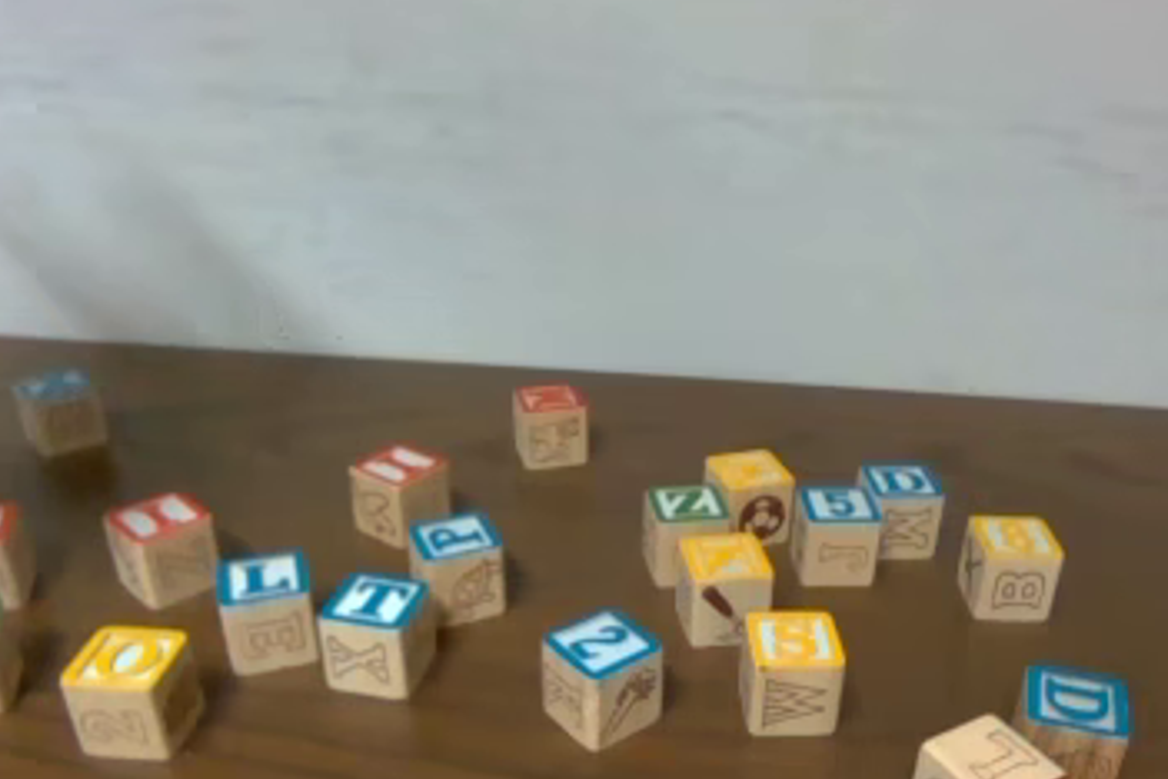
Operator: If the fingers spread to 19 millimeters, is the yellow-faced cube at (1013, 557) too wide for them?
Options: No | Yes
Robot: Yes
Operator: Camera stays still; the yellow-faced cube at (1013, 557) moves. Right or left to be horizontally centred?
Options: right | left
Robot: left
